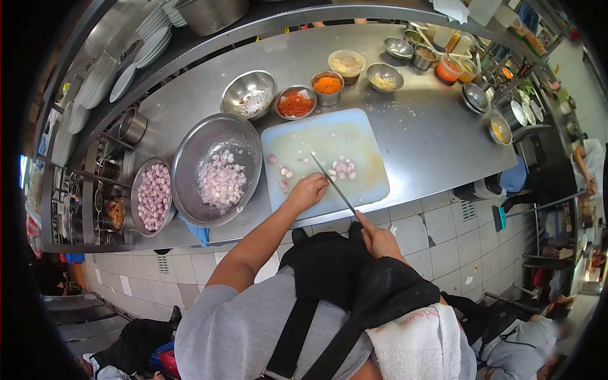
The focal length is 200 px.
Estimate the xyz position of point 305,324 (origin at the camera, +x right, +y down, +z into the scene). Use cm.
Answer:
(-1.8, 15.2, 17.5)

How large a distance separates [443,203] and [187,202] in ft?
5.716

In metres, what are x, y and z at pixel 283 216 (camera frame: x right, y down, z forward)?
(-0.100, 0.078, 0.499)

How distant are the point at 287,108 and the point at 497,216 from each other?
205.9cm

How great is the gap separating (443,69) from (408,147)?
486 millimetres

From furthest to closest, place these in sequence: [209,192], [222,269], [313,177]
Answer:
1. [209,192]
2. [313,177]
3. [222,269]

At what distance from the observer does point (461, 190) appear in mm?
1421

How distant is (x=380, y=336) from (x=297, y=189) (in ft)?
1.427

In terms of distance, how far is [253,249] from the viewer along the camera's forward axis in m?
0.397

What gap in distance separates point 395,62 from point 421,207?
1.110 meters

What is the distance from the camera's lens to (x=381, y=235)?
1.527 feet

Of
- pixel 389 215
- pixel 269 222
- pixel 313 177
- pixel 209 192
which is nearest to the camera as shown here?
pixel 269 222

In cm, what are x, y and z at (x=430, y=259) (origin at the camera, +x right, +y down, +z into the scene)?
(89.9, 60.8, 136.3)

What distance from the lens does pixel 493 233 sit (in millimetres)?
1347

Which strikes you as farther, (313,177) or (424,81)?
(424,81)

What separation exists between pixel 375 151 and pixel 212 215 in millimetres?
627

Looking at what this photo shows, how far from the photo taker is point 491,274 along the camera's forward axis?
51.66 inches

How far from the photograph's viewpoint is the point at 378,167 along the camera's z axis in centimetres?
62.2

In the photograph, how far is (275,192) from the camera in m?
0.623

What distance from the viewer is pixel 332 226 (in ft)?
4.768

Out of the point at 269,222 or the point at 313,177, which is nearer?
the point at 269,222

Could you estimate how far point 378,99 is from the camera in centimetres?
71.3

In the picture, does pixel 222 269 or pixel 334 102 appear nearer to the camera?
pixel 222 269
